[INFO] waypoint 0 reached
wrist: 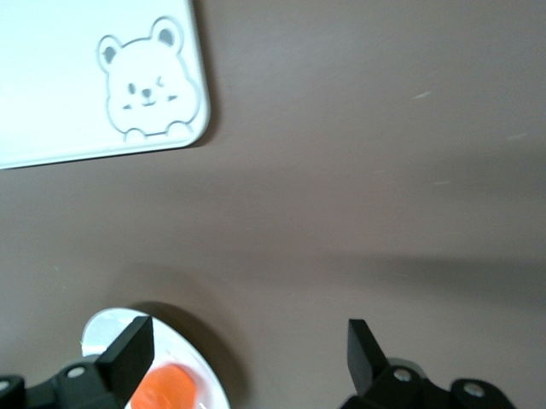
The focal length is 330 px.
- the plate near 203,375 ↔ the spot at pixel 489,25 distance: 16.6 inches
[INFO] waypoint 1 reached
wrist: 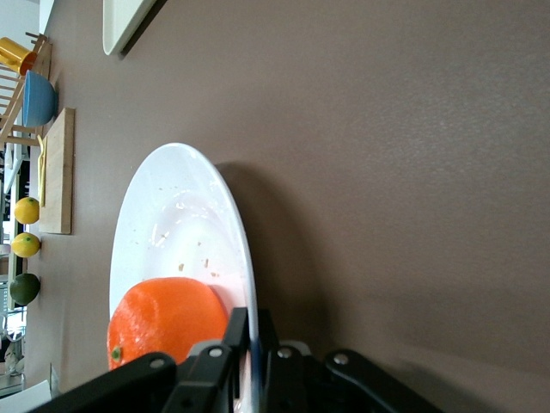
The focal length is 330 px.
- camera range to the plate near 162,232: 10.6 inches
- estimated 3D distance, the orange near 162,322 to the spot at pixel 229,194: 2.9 inches
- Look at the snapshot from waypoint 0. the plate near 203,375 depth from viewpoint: 15.2 inches
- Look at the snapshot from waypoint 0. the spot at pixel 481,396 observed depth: 3.6 inches
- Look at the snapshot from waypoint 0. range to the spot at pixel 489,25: 8.0 inches
